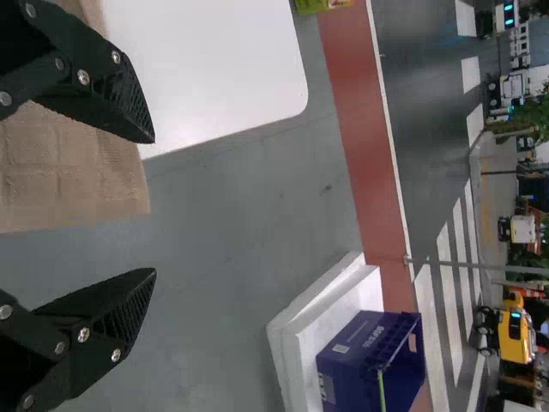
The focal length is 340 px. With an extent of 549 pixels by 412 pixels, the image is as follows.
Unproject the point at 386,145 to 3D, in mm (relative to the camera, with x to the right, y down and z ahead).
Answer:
(911, -495, 2847)

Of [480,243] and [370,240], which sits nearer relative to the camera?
[370,240]

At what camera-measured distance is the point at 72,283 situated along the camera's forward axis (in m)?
0.956

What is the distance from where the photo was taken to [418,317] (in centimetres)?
170.1

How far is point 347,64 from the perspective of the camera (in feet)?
7.671

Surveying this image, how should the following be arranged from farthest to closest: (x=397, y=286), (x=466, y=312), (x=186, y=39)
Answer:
(x=466, y=312)
(x=397, y=286)
(x=186, y=39)

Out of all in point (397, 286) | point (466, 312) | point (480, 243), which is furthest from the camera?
point (480, 243)

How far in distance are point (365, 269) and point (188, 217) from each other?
1259 mm

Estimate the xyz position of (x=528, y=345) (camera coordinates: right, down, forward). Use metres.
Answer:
(4.239, 2.402, 5.671)

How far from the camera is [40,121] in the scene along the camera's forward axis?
0.229 meters

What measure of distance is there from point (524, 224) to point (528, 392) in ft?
11.965

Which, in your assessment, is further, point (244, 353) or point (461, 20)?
point (461, 20)

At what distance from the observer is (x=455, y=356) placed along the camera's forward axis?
4641 millimetres

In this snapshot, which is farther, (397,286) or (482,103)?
(482,103)

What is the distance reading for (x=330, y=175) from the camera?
6.926ft

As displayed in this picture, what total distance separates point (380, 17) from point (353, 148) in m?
1.309

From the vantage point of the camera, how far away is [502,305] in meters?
7.350

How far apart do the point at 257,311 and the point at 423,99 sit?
3.240m

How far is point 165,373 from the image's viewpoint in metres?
1.175

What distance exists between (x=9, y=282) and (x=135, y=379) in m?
0.496

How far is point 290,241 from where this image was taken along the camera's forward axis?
1762 mm

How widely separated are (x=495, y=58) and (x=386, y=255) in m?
8.779

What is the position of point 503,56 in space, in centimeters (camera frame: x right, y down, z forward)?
(671.1, -442.8, 999.8)
